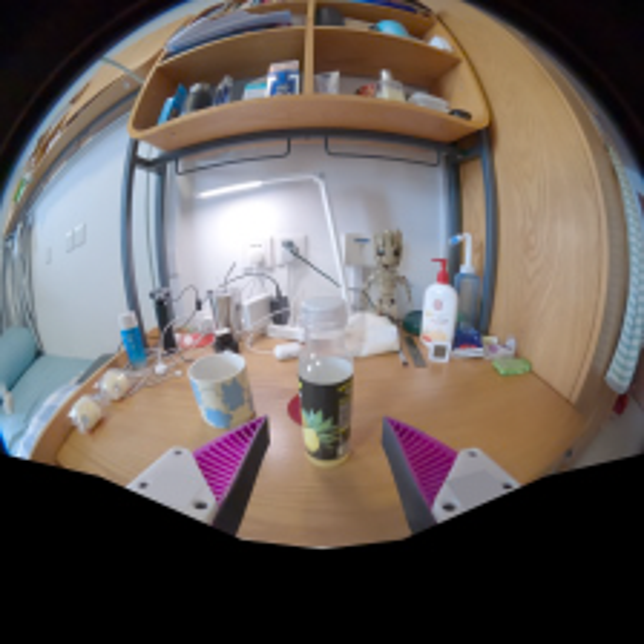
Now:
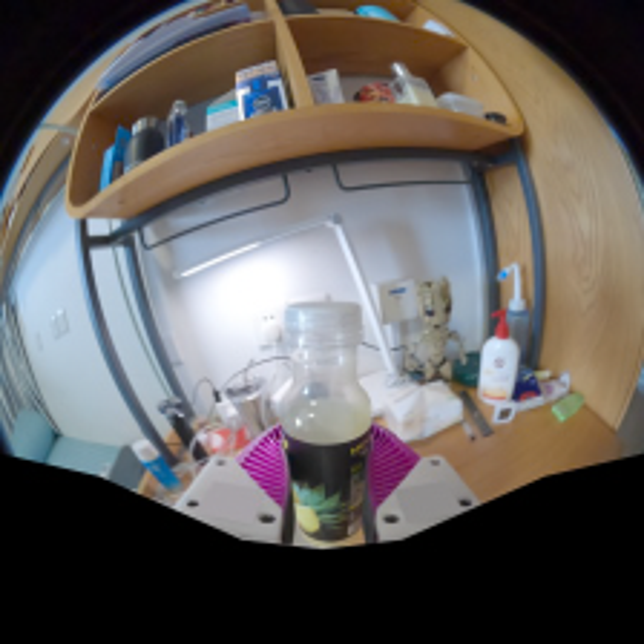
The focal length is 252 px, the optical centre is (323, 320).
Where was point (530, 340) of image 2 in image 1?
[479, 305]
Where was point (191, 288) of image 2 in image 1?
[200, 212]
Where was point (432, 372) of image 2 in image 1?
[380, 309]
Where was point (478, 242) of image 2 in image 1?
[445, 221]
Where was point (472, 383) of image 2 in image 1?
[418, 330]
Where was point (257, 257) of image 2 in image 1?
[257, 198]
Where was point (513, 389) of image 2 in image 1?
[452, 336]
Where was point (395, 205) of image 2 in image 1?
[375, 178]
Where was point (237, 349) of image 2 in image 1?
[225, 269]
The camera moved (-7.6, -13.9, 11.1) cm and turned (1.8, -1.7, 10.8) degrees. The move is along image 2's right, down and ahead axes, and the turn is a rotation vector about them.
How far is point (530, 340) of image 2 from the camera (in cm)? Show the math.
Same point in image 1: (479, 305)
Lens distortion: too large to triangulate
Depth ~ 41.1 cm
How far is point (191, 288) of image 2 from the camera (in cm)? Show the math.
Same point in image 1: (200, 212)
Lens distortion: too large to triangulate
Depth ~ 52.2 cm
